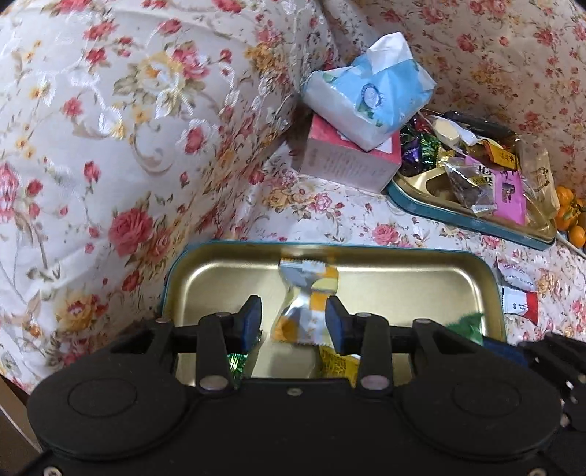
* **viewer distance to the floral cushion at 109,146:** 4.1 inches
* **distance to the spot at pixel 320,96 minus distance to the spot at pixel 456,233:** -2.0 inches
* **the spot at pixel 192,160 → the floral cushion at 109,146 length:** 2.0 inches
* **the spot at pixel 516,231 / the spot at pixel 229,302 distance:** 14.0 inches
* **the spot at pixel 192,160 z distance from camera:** 5.8 inches
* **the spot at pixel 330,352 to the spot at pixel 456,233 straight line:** 8.1 inches
